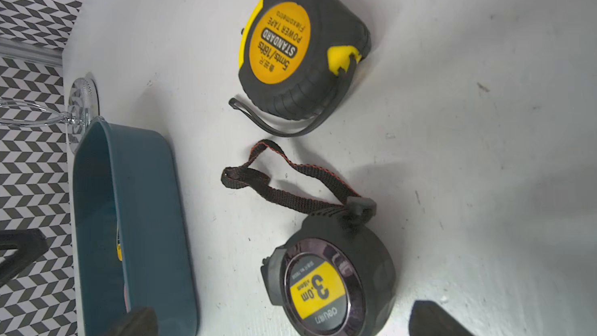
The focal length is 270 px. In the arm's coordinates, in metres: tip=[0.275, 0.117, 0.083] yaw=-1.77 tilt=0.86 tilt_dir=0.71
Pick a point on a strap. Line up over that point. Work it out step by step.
Strap: pixel (239, 176)
Where the gripper would land: (321, 278)
Gap right in the picture ≈ -0.069 m
Gap up in the picture ≈ 0.040 m
Picture right, in the arm's axes = (cos(yaw), sin(yaw)) = (cos(-1.77), sin(-1.77)) = (-0.198, -0.980)
Picture up, in the arm's axes = (-sin(yaw), cos(yaw)) = (0.980, -0.198)
Move = gap right × picture right + gap up × picture up = -0.069 × (-0.198, -0.980) + 0.040 × (0.980, -0.198) = (0.053, 0.060) m
Target = tip + move = (0.275, 0.117) + (0.053, 0.060) = (0.328, 0.177) m
Distance to move = √(0.053² + 0.060²) = 0.080 m
Lined up before moving (within 0.02 m)? 0.080 ≥ 0.02, so no
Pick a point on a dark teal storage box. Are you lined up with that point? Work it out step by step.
Dark teal storage box: pixel (126, 186)
Where the gripper would land: (321, 278)
Gap right in the picture ≈ -0.181 m
Gap up in the picture ≈ 0.029 m
Picture right, in the arm's axes = (cos(yaw), sin(yaw)) = (cos(-1.77), sin(-1.77)) = (-0.198, -0.980)
Picture up, in the arm's axes = (-sin(yaw), cos(yaw)) = (0.980, -0.198)
Move = gap right × picture right + gap up × picture up = -0.181 × (-0.198, -0.980) + 0.029 × (0.980, -0.198) = (0.064, 0.172) m
Target = tip + move = (0.275, 0.117) + (0.064, 0.172) = (0.339, 0.289) m
Distance to move = √(0.064² + 0.172²) = 0.184 m
Lined up (within 0.02 m)? 0.184 ≥ 0.02, so no
